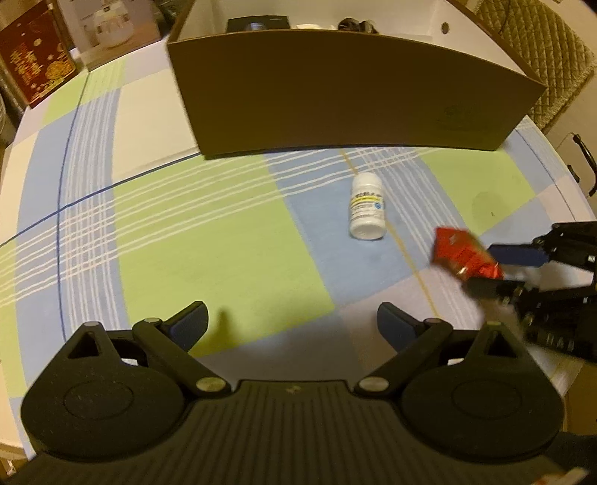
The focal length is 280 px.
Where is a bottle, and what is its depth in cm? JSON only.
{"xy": [367, 206], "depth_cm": 19.5}
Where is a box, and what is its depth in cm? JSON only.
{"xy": [351, 93], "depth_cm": 18.7}
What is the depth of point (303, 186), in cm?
23.2
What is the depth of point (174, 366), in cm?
6.4
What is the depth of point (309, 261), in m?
0.204
